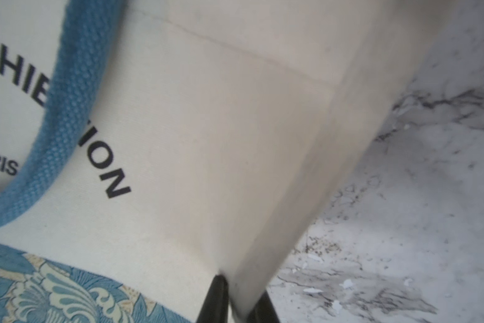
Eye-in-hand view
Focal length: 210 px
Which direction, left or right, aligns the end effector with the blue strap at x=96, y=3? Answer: Left.
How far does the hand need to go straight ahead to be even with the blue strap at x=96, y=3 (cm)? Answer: 1.7 cm.
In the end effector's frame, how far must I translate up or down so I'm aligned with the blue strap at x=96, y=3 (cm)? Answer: Up 10.2 cm.
